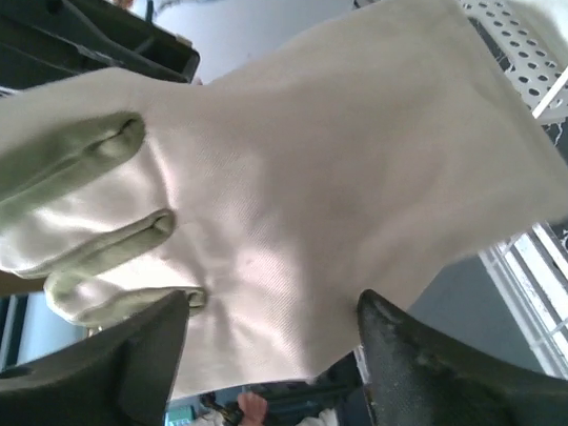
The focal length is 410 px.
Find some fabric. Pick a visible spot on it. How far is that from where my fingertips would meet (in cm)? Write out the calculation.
Where the fingertips would meet: at (273, 295), depth ≈ 14.9 cm
Fabric: at (297, 183), depth ≈ 12.7 cm
Forward = object depth - fingertip depth = 12.7 - 14.9 = -2.2 cm
Right of the fingertips ≈ 0.8 cm
Down from the fingertips ≈ -3.7 cm
Distance = √(forward² + right² + down²) = √((-2.2)² + 0.8² + (-3.7)²) = 4.4 cm
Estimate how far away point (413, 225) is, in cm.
13.9
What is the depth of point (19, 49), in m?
0.181
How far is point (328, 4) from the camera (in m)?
0.720
